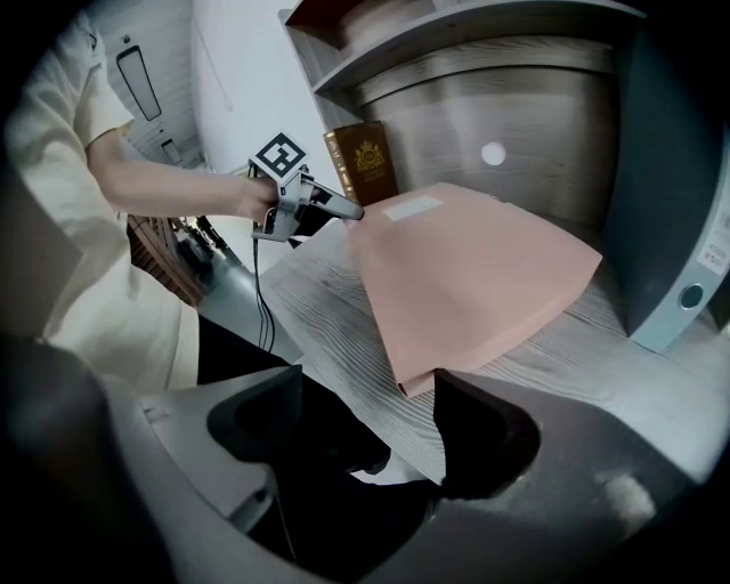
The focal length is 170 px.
<question>Camera distance of the point at <496, 210>?
Options: 12.2 cm | 17.3 cm | 8.7 cm | 6.1 cm</question>
<answer>17.3 cm</answer>
<question>Distance, the point at <496, 210> to the point at <276, 274>?
Options: 5.8 cm | 22.1 cm | 11.4 cm | 43.1 cm</question>
<answer>43.1 cm</answer>
<question>In terms of distance to the camera, which is greater: the point at <276, 274> or the point at <323, 303>?
Options: the point at <323, 303> | the point at <276, 274></question>
<answer>the point at <276, 274></answer>
<question>I want to know how far the point at <297, 375> is from the camera.
Options: 5.0 cm | 13.6 cm | 3.1 cm | 8.3 cm</question>
<answer>8.3 cm</answer>
